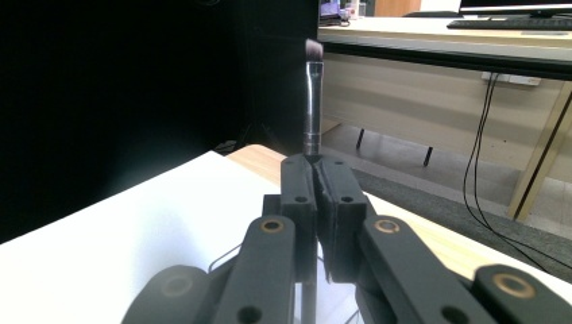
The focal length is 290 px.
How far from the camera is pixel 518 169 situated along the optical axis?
1149mm

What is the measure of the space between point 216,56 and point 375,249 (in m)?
0.952

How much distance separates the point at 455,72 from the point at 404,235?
130.4 centimetres

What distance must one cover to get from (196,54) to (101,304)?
740 mm

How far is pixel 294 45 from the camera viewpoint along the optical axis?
1.081 metres

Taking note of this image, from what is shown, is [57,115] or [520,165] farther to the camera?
[520,165]

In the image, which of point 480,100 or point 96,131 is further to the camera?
point 480,100

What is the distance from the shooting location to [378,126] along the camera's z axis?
1472 millimetres

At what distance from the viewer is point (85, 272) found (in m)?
0.323

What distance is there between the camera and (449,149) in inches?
50.78

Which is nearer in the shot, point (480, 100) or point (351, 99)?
point (480, 100)

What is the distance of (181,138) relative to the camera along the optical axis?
907mm

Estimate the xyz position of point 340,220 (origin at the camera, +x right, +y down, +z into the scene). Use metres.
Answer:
(0.014, 0.015, 0.075)

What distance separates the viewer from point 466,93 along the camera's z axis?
3.763ft

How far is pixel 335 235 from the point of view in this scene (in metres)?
0.077

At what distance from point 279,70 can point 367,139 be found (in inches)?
43.36

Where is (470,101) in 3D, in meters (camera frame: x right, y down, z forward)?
(0.728, -0.234, 1.150)
